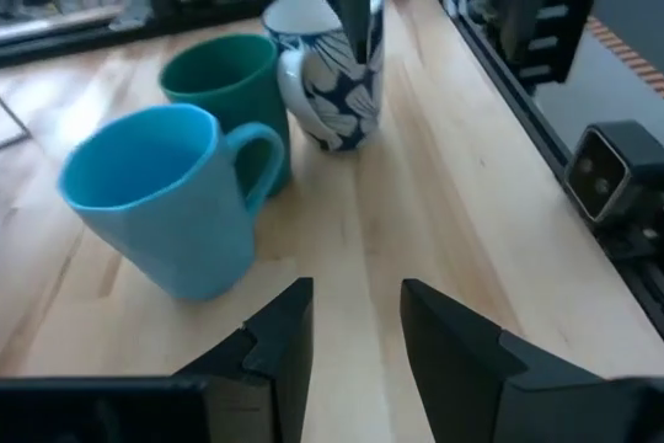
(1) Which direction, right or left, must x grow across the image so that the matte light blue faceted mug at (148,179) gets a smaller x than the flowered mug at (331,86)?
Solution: Right
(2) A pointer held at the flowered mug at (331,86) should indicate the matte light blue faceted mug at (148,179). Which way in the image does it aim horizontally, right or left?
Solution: Left
